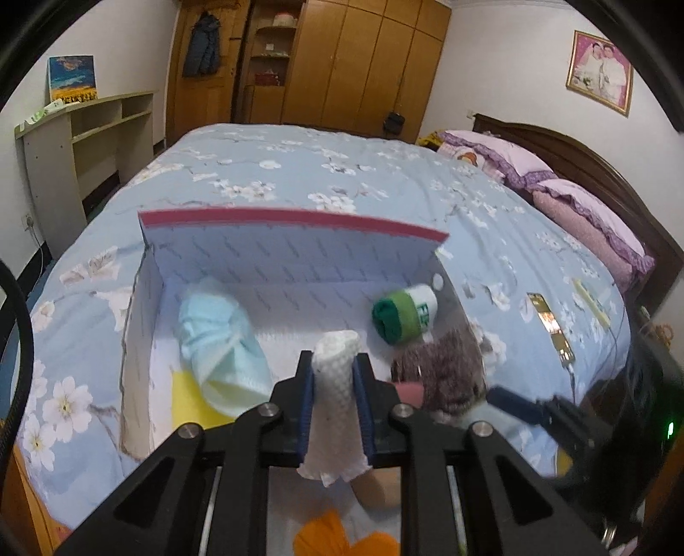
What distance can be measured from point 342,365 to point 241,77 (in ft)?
11.123

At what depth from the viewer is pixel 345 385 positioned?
10.7 centimetres

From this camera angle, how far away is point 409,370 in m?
0.201

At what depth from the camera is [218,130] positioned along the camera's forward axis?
0.885 metres

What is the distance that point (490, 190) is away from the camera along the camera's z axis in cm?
92.7

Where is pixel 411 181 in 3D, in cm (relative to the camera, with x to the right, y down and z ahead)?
(24.6, -33.6, 71.8)

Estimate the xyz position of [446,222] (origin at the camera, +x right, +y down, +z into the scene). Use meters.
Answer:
(0.254, -0.153, 0.522)

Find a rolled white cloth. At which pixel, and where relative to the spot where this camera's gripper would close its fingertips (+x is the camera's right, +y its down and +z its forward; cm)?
(336, 398), offset (0.3, 1.1, -2.4)

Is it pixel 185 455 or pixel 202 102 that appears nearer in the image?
pixel 185 455

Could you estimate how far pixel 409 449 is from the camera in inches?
2.36

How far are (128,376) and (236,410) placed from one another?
0.267 feet

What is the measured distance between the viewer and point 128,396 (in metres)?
0.124

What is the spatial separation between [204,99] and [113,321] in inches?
128.10

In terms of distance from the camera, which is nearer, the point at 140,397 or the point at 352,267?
the point at 140,397

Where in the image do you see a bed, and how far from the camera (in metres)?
(299, 171), 0.561 metres

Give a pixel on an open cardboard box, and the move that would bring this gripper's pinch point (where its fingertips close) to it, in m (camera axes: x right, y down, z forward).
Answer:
(295, 252), offset (-0.031, -0.070, 0.101)

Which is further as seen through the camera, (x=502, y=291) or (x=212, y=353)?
(x=502, y=291)

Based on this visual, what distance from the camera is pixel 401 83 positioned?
2163 mm

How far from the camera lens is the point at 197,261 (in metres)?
0.212

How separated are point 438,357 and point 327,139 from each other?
108.0cm
